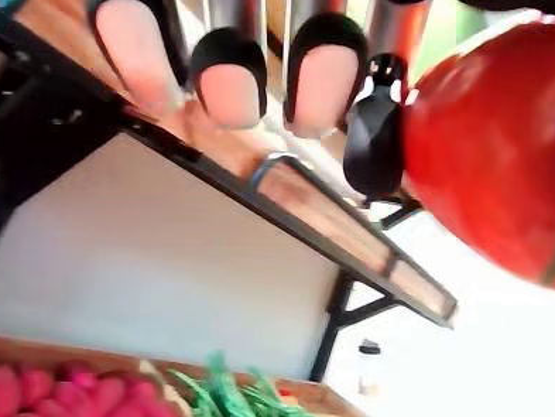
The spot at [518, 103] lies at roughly 8.7 cm from the camera.
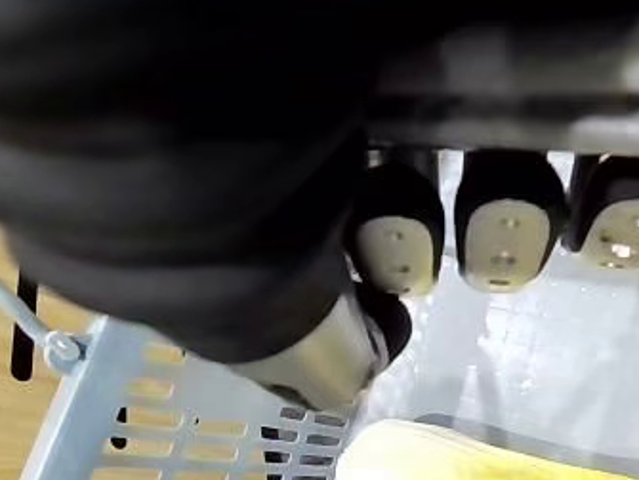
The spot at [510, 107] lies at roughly 6.3 cm from the camera.
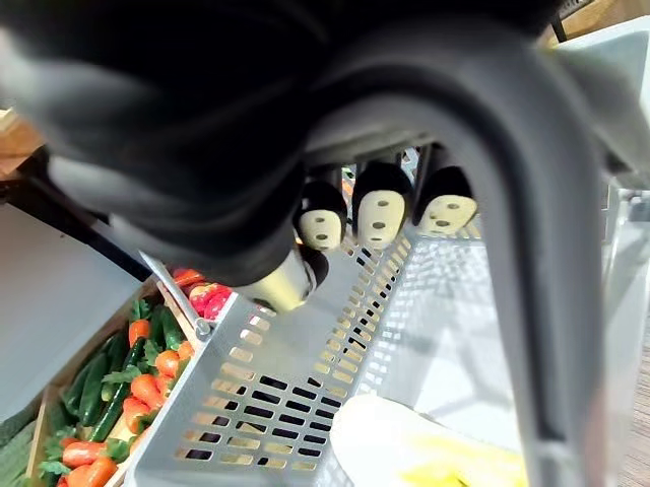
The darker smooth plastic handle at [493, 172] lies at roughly 5.2 cm from the camera.
